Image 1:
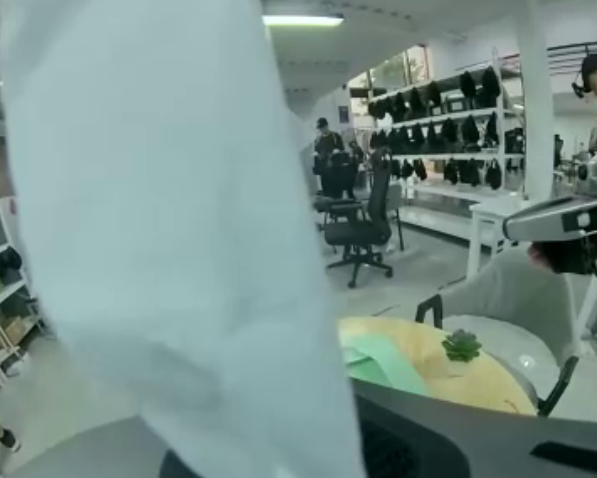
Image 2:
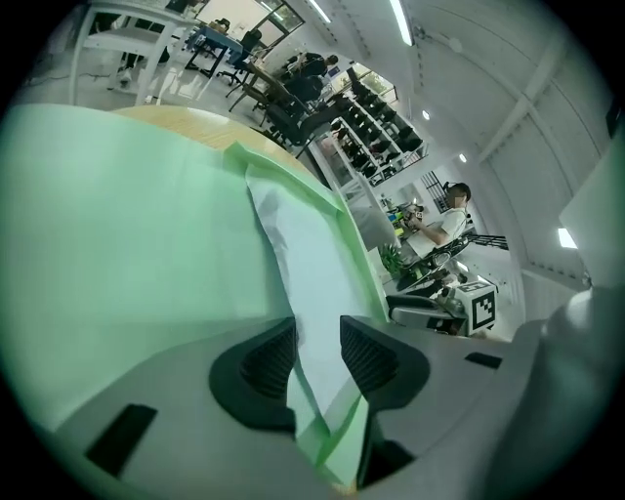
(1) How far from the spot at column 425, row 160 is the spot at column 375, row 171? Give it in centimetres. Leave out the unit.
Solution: 106.2
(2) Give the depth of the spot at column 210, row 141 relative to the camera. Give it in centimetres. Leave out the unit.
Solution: 13.2
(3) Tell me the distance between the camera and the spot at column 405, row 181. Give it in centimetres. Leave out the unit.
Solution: 230.8
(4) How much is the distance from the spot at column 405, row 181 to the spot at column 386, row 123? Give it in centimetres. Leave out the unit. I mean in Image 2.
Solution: 108.6
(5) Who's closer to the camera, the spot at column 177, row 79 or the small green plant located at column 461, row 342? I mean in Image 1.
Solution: spot at column 177, row 79
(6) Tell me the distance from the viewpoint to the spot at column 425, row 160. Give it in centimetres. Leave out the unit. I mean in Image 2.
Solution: 203.7
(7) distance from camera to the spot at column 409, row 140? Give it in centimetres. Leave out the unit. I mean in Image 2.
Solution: 175.0
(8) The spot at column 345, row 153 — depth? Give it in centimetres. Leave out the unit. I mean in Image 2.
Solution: 244.0
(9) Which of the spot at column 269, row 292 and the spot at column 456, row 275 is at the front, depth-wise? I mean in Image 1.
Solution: spot at column 269, row 292
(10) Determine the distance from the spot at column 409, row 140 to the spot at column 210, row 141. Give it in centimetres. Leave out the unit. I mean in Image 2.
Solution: 273.7
